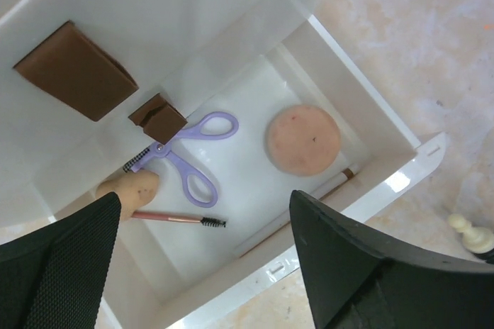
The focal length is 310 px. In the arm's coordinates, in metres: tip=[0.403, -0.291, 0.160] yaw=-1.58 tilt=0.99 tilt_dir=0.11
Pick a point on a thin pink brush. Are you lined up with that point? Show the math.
Thin pink brush: pixel (209, 222)
Going straight down, the gripper lands at: (230, 196)
Offset right in the image ~ -0.018 m
Offset up in the image ~ -0.022 m
Image right, in the arm's axes = (cos(yaw), sin(yaw)) = (cos(-1.58), sin(-1.58)) = (-0.009, -1.000)
Image up, in the arm's axes = (-sin(yaw), cos(yaw)) = (1.000, -0.009)
Move = offset right * image right + offset up * image up = -0.018 * (-0.009, -1.000) + (-0.022) * (1.000, -0.009) = (-0.022, 0.018) m
New position = tip + move = (0.403, -0.291) + (-0.022, 0.018) = (0.381, -0.273) m
Length of the move = sqrt((-0.022)**2 + 0.018**2) = 0.028 m
Lined up (within 0.02 m)? 0.028 >= 0.02, so no
